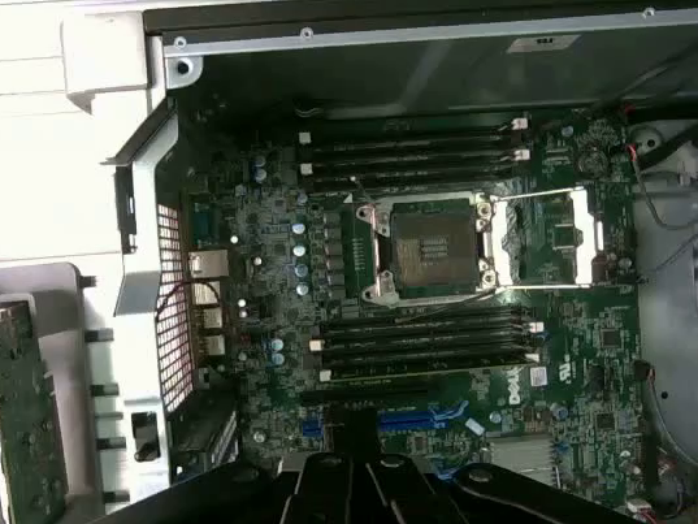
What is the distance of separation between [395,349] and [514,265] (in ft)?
0.323

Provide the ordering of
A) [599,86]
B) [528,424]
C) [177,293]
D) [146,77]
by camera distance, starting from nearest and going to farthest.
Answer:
[146,77] < [177,293] < [599,86] < [528,424]

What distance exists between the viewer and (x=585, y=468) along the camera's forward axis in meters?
0.366

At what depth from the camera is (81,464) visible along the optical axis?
35.6 centimetres

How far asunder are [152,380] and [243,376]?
6.09 inches

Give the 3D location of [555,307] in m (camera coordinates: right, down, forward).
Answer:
(0.144, 0.032, 0.364)

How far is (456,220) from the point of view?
35.6 centimetres

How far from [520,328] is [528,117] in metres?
0.144

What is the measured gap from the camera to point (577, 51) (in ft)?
0.866

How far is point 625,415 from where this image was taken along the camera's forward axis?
1.209 feet

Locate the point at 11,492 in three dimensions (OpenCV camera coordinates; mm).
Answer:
(-194, 132, 278)

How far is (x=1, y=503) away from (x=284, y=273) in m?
0.215

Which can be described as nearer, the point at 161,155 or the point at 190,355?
the point at 161,155

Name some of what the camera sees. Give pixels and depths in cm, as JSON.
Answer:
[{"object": "gpu", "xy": [29, 434], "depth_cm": 29.8}, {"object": "open processor socket", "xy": [436, 246], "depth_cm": 35.6}]

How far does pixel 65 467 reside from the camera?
33.9 centimetres

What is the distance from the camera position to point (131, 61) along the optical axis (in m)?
0.196

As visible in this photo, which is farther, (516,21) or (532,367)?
(532,367)

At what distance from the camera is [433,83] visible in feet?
0.979
